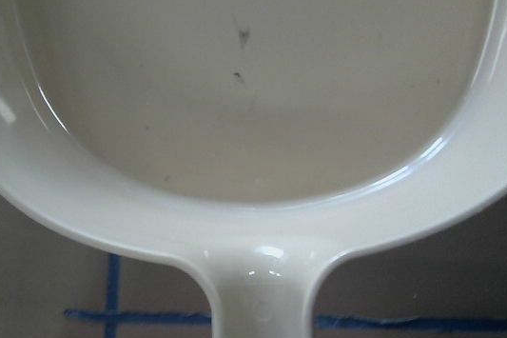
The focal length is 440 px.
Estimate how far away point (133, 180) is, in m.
0.19
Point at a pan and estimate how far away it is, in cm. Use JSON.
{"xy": [250, 71], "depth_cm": 18.4}
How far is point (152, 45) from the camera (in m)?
0.19
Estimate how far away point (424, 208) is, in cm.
15.7
